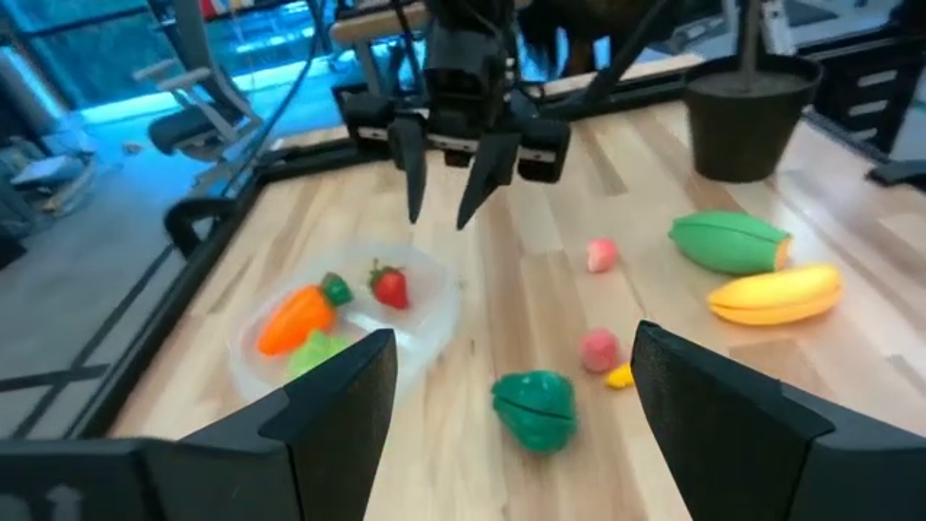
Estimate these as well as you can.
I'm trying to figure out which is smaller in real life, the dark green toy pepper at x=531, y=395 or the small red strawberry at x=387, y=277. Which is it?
the small red strawberry
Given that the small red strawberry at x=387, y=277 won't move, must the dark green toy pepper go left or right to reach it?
left
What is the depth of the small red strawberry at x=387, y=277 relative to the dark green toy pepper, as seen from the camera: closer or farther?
farther
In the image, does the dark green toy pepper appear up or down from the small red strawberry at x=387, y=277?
down
